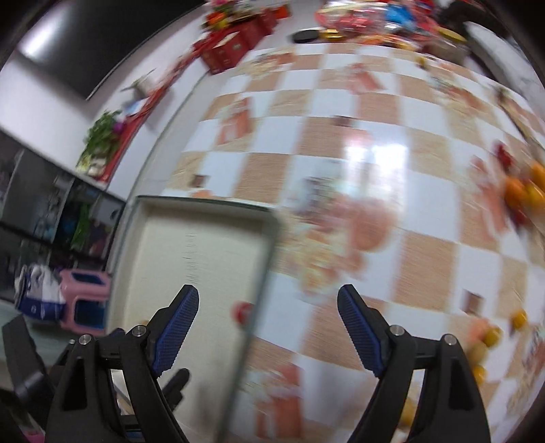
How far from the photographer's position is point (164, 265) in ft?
0.787

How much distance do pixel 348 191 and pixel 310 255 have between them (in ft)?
0.243

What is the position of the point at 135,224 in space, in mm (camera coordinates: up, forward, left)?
(11, 256, 187)

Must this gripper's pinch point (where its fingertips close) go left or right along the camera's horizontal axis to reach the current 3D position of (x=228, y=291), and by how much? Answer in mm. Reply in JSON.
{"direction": "left", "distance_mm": 41}

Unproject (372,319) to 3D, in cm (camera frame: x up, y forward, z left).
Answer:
(-3.8, 7.8, -4.6)

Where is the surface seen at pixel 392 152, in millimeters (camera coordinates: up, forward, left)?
(88, 186, -136)

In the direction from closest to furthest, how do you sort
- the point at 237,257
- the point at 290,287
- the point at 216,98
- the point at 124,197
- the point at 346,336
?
the point at 346,336 → the point at 290,287 → the point at 237,257 → the point at 216,98 → the point at 124,197

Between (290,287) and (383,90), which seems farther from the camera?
(383,90)

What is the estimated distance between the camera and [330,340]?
0.160 m

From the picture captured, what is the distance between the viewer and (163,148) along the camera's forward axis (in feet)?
4.455

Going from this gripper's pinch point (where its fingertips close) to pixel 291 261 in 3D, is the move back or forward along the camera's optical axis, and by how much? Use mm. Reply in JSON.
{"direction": "forward", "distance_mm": 66}

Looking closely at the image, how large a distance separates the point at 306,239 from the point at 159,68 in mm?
2020

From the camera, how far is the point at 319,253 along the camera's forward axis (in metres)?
0.188

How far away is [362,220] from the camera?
18.1 cm

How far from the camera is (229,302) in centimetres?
20.0

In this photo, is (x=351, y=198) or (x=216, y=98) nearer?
(x=351, y=198)

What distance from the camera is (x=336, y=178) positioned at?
203 mm

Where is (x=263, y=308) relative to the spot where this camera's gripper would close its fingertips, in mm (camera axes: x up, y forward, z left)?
(-36, 61, 5)

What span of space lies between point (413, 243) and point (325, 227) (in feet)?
0.284

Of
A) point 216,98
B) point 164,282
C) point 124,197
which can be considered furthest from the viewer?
point 124,197

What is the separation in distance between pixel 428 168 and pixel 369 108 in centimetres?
11.0

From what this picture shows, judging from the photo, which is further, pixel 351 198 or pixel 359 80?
pixel 359 80

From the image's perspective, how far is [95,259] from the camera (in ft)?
3.573

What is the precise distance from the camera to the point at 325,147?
21.8 centimetres

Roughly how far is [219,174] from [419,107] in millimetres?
289

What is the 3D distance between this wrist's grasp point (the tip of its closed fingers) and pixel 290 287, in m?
0.063

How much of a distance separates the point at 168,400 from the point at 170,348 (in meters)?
0.095
